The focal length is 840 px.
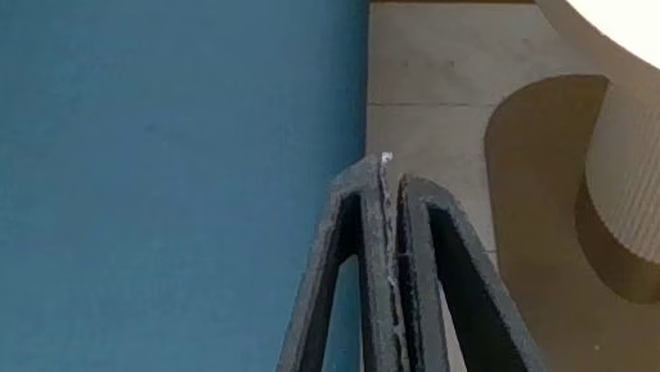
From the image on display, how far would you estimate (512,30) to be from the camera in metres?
1.604

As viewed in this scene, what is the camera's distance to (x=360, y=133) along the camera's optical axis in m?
0.837

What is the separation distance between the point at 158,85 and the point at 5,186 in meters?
0.182

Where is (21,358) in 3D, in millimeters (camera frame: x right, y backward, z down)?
(-244, -644, 136)

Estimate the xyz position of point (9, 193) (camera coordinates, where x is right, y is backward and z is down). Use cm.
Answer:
(-29.6, -76.2, 0.7)

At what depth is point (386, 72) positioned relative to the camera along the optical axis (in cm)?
153.8

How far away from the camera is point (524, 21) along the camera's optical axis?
162.5cm

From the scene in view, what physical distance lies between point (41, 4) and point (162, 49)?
0.586 ft

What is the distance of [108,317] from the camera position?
0.666m

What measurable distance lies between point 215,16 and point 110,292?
36.8 centimetres

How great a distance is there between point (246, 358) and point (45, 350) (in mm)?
160

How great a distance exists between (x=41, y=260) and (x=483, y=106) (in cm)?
93.8

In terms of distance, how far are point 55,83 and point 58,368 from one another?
1.133 feet

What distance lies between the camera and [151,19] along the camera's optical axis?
924 millimetres

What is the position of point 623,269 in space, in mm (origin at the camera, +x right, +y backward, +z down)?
(408, -1172, 118)

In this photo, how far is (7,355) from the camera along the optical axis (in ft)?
2.122

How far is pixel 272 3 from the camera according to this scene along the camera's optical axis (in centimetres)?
93.0

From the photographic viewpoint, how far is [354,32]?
0.911 meters
